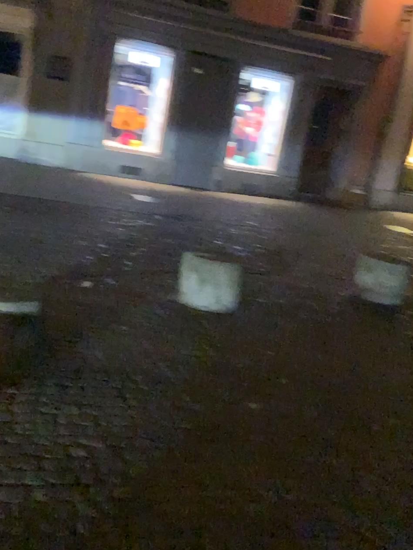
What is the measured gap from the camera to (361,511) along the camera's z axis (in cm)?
267

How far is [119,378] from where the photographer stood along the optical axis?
3.61 meters

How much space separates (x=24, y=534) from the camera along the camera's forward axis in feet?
7.05

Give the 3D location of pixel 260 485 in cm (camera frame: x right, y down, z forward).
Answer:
(21, 84, 274)

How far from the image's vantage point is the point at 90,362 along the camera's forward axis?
376 centimetres

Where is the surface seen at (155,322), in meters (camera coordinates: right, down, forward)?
(-0.35, 0.33, 4.67)

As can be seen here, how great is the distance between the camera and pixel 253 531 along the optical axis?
240 centimetres

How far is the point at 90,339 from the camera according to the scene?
413 centimetres

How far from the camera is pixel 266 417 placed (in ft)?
11.3

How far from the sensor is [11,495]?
235 cm

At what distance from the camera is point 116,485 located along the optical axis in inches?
99.8

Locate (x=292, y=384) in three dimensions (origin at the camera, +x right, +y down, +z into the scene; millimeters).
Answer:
(497, 636, 3993)
